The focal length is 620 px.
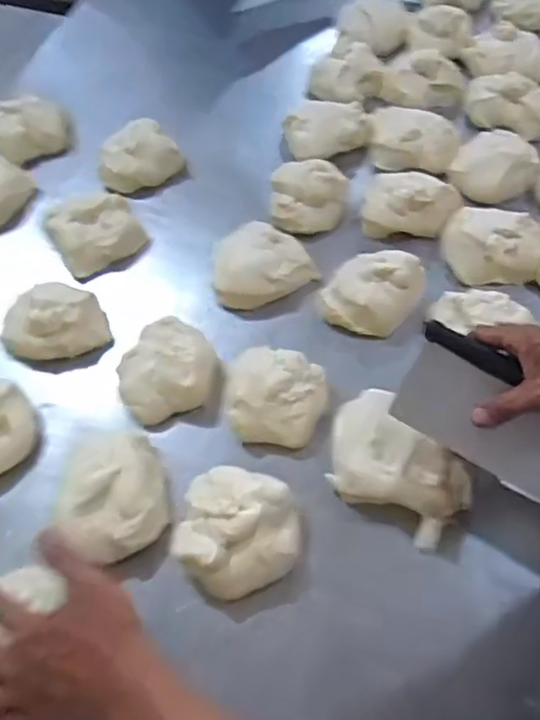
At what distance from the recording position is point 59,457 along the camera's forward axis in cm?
66.5

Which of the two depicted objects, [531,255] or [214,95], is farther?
[214,95]

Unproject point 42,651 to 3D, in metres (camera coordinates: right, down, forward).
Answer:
(-0.168, 0.215, 0.481)

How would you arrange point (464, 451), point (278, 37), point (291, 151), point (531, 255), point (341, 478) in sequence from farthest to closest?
1. point (278, 37)
2. point (291, 151)
3. point (531, 255)
4. point (341, 478)
5. point (464, 451)

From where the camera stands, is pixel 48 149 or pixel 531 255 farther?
pixel 48 149

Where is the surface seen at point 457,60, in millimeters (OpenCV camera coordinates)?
(278, -444, 874)

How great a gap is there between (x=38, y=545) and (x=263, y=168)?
1.996ft

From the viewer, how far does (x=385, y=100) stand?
86.2 cm

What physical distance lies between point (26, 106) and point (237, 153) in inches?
11.67

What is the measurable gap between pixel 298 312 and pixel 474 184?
1.002ft

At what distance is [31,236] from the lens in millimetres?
812

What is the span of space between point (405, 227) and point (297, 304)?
0.169 meters

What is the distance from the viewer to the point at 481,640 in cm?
54.9

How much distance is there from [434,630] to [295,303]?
1.182 feet

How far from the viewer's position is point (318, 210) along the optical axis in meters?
0.752

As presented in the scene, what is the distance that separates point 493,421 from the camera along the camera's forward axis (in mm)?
510

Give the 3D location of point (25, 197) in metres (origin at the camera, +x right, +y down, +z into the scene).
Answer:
(-0.323, -0.216, 0.825)

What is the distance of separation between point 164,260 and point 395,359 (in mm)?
315

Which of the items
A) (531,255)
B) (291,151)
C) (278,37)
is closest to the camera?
(531,255)

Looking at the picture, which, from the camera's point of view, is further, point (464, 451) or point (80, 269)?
point (80, 269)

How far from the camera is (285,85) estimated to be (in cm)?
91.3

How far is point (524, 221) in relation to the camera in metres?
0.697

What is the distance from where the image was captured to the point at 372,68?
86.8cm
